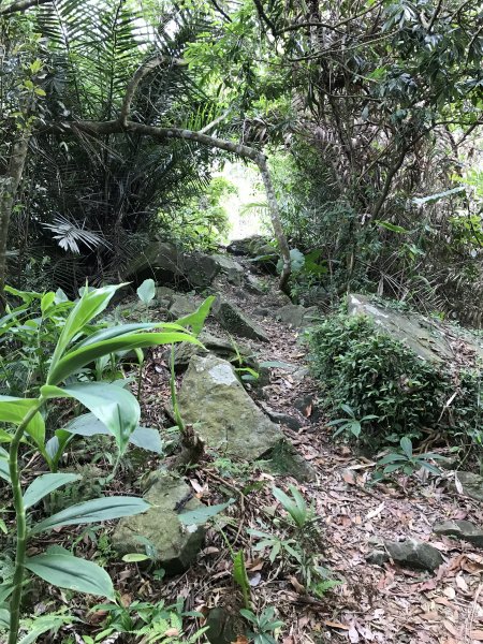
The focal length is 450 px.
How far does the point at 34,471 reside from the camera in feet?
6.60

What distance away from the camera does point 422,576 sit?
2154mm

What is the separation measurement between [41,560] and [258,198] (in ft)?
26.8

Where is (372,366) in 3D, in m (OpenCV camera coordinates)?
(0.93, 0.32, 3.21)

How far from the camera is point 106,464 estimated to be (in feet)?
7.04

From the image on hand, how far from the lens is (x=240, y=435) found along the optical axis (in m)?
2.58

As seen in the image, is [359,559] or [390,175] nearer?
[359,559]

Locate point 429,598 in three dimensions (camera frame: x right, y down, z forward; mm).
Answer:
(850, 1248, 2037)

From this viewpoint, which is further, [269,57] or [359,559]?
[269,57]

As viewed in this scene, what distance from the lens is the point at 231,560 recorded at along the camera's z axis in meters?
1.78

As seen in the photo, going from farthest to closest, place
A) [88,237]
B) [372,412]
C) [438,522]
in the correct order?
1. [88,237]
2. [372,412]
3. [438,522]

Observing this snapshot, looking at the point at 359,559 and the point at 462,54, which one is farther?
the point at 462,54

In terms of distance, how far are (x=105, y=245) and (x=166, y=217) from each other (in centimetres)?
163

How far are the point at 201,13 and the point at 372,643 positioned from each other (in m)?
5.28

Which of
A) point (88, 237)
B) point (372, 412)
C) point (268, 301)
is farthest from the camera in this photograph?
point (268, 301)

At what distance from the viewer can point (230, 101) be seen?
5.42m

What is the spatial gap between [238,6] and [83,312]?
15.0ft

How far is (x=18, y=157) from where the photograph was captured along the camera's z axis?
2.87 m

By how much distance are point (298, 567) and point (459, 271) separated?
4584 millimetres

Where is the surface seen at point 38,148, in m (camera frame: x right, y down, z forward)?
(-1.69, -1.44, 3.76)

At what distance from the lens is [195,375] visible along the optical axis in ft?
9.52

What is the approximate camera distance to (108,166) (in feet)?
15.0

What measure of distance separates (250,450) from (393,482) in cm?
101
